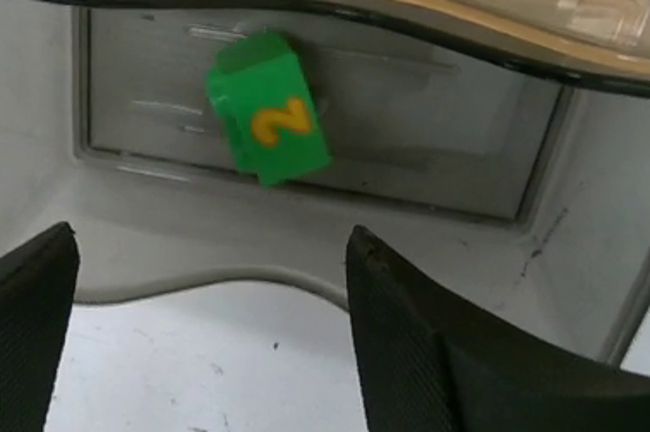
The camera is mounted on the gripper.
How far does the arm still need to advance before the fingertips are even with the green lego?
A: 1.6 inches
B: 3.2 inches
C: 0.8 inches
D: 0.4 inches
A
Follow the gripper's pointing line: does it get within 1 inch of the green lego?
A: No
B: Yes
B
